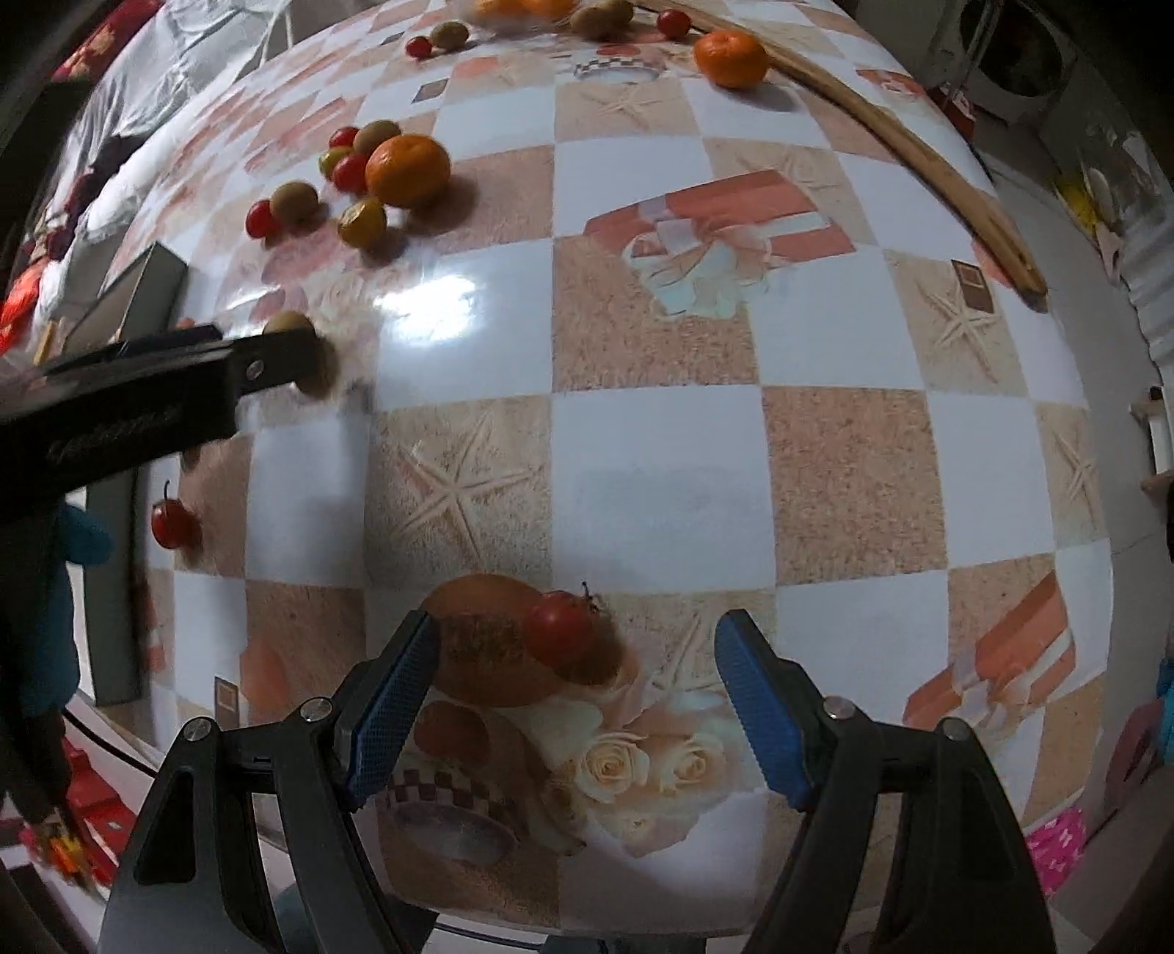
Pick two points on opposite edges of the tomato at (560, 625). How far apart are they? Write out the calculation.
True span ≈ 2.0 cm
Endpoints: (544, 594), (577, 659)
Span in the image = √((577 - 544)² + (659 - 594)²) = 73 px
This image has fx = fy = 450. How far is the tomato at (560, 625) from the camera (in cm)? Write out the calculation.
Depth = focal length × true span / span in the image = 450 × 2.0 / 73 = 12.3 cm
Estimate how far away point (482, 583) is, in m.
0.136
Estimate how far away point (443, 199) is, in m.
0.160
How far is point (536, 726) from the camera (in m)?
0.126
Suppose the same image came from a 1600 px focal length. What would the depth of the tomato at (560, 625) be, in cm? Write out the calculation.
Depth = focal length × true span / span in the image = 1600 × 2.0 / 73 = 43.8 cm
